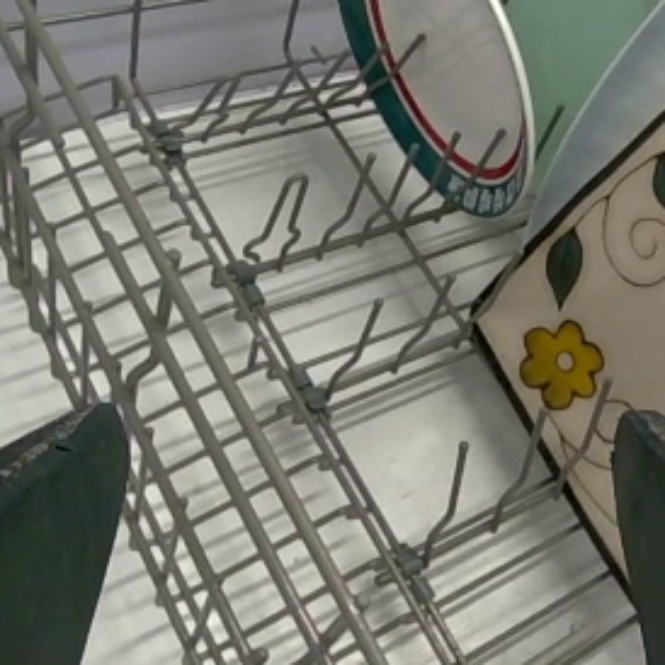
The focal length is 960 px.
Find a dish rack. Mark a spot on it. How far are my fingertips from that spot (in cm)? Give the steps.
Where the fingertips would meet: pixel (364, 429), depth ≈ 14.9 cm
Dish rack: pixel (404, 627), depth ≈ 47.2 cm
Ahead = object depth − fingertip depth = 47.2 − 14.9 = 32.3 cm
Right of the fingertips ≈ 0.8 cm
Down from the fingertips ≈ 13.5 cm
Total distance = √(ahead² + right² + down²) = √(32.3² + 0.8² + 13.5²) = 35.0 cm
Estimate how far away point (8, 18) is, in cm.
50.9
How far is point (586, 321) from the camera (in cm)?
50.4
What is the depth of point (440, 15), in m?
0.539
